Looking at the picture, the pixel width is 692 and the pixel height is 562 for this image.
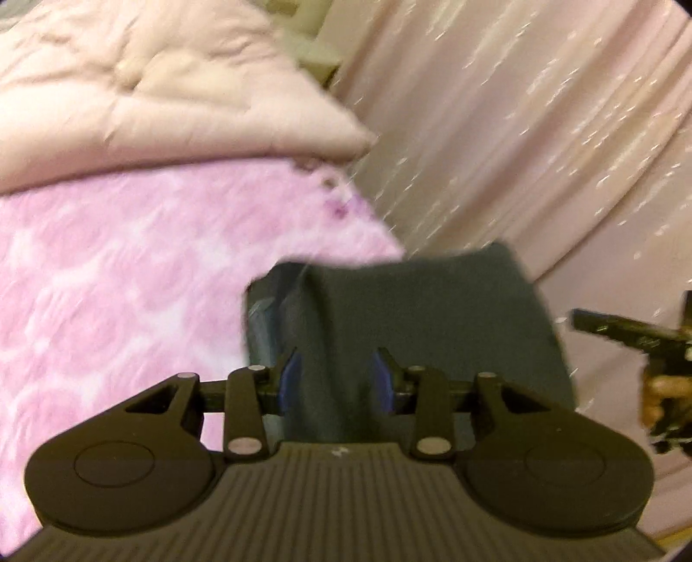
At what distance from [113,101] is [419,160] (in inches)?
39.44

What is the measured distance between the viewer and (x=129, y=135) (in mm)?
392

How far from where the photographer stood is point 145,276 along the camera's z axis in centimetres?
36.2

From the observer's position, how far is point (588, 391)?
0.735 m

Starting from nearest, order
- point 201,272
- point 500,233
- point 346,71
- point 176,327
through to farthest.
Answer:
point 176,327
point 201,272
point 500,233
point 346,71

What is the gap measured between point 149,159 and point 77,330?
1.015 feet

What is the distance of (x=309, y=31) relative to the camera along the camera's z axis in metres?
1.389

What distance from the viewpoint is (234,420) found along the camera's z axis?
0.223 feet

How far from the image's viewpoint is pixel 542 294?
895 mm

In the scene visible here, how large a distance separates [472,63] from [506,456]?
1135 mm

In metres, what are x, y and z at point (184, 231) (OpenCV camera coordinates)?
(-0.232, -0.067, 0.427)

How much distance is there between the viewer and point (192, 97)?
48.3cm

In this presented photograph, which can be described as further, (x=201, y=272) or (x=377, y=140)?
(x=377, y=140)

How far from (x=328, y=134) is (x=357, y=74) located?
0.802 meters

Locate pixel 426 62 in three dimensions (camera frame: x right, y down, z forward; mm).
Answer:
(299, -771, 942)

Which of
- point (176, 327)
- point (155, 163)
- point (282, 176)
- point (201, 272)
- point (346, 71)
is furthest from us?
point (346, 71)

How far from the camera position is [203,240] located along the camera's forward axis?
43.4cm

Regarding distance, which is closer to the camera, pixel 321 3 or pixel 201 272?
pixel 201 272

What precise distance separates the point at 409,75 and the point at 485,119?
0.357 meters

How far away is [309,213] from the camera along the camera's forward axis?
55.6 cm

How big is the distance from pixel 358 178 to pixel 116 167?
106.1cm

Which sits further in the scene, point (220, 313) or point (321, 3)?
point (321, 3)

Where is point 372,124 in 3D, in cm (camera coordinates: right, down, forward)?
(12.0, -62.9, 121.9)
